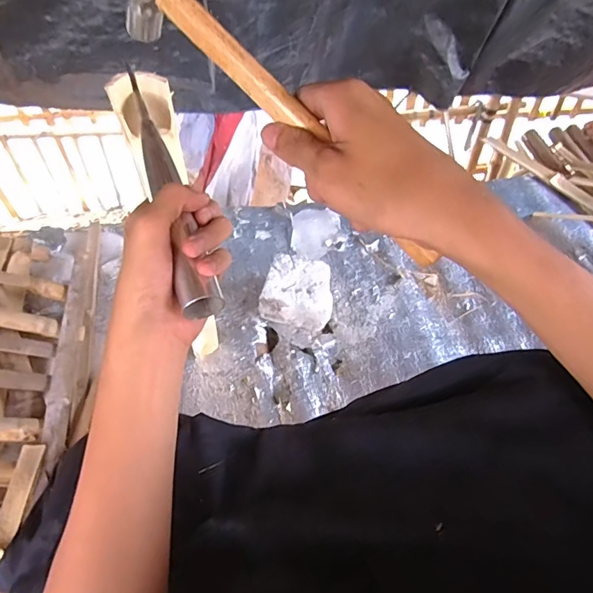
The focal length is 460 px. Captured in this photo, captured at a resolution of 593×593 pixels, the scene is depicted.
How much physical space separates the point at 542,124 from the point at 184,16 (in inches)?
69.78

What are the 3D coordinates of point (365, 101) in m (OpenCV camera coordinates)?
(0.038, -0.107, 0.250)

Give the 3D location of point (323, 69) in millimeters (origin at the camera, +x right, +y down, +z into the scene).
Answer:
(75, -632, 1271)

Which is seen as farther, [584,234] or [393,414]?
[584,234]

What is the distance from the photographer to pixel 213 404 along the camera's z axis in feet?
2.497

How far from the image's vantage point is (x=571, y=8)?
1.188 metres

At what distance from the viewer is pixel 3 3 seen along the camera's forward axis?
99.6 cm

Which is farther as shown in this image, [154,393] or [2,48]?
[2,48]

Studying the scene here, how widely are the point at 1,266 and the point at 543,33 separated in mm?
1442

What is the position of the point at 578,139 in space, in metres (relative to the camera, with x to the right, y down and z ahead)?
(0.769, -0.427, 1.240)

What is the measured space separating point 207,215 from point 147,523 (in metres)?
0.227

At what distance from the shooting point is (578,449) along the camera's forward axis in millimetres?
264

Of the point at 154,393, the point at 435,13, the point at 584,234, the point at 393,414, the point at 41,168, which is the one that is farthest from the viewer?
the point at 41,168

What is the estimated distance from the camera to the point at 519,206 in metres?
1.070

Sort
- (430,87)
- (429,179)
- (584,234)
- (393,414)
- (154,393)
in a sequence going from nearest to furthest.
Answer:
1. (429,179)
2. (154,393)
3. (393,414)
4. (584,234)
5. (430,87)

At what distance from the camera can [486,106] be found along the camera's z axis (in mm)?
1525

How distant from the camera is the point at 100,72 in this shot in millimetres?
1147

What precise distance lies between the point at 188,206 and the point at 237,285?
56.4 cm

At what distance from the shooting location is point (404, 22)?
3.944 ft

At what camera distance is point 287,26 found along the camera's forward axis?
107.7cm

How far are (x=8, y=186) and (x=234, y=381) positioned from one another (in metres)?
1.385

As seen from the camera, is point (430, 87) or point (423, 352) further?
point (430, 87)

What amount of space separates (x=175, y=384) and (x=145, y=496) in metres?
0.078
